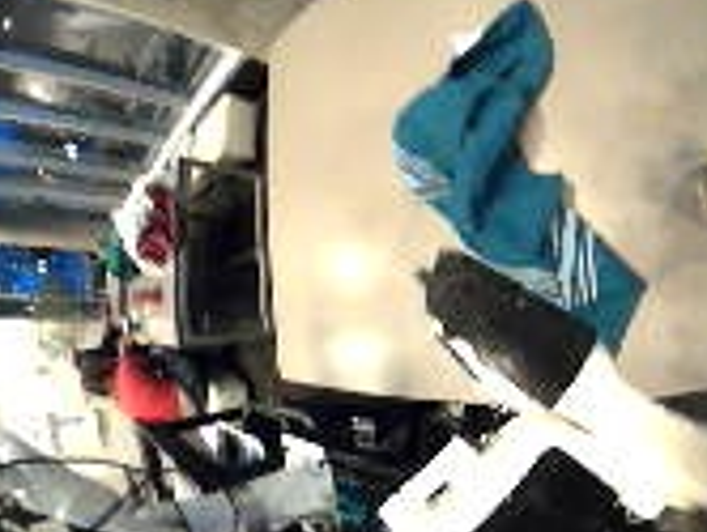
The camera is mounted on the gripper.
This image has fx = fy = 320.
Q1. How much distance separates the camera from the surface at x=202, y=389? Answer in m. A rough figure will do.
A1. The distance from the camera to the surface at x=202, y=389 comes out to 2.03m.

Q2. The surface at x=347, y=53 vs the surface at x=419, y=363, which is nearer the lens?
A2. Looking at the surface at x=347, y=53 and the surface at x=419, y=363, what sits nearer the lens is the surface at x=419, y=363.

Q3. Calculate the distance from the surface at x=419, y=363 to the surface at x=347, y=53. Answer in m. A rough figure will do.
A3. Measured in 3D, the distance from the surface at x=419, y=363 to the surface at x=347, y=53 is 0.65m.

